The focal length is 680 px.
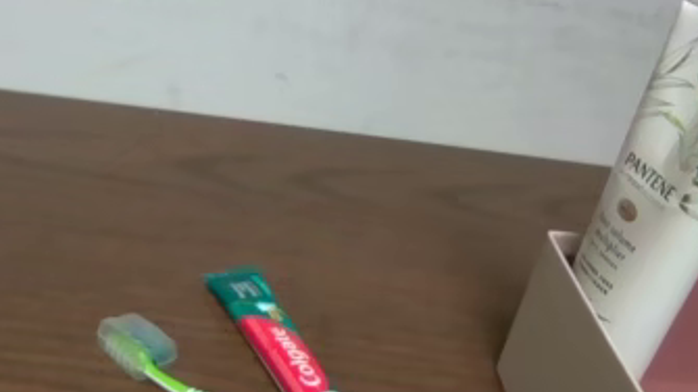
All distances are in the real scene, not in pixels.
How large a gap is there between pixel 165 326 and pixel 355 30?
319mm

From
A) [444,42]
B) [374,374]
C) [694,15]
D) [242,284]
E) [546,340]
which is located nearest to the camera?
[694,15]

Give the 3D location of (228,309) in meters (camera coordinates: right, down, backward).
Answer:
(-0.065, 0.062, -0.363)

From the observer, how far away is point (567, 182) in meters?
0.610

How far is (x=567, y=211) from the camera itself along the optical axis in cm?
55.9

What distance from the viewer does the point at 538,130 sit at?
63.3cm

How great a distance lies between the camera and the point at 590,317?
267 mm

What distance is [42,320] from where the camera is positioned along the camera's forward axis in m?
0.344

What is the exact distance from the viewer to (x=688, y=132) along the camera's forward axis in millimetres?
252

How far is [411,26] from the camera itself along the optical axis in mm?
578

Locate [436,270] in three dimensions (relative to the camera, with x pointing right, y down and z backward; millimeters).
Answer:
(58, 50, -448)

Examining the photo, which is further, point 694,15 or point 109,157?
point 109,157

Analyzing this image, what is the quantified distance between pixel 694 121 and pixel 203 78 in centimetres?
42.6

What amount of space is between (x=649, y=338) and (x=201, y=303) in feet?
0.759

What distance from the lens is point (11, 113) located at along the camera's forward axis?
54.2cm

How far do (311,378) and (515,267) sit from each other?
210 mm

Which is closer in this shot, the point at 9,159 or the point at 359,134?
the point at 9,159

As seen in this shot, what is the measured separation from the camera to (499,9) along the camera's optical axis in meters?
0.576

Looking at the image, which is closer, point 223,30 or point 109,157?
point 109,157

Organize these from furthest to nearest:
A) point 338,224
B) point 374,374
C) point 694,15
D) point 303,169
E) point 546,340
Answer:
point 303,169 > point 338,224 > point 374,374 > point 546,340 > point 694,15

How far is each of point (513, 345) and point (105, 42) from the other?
0.415m

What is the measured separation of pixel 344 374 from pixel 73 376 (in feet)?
0.432

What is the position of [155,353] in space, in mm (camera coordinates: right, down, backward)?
(-93, 76, -323)
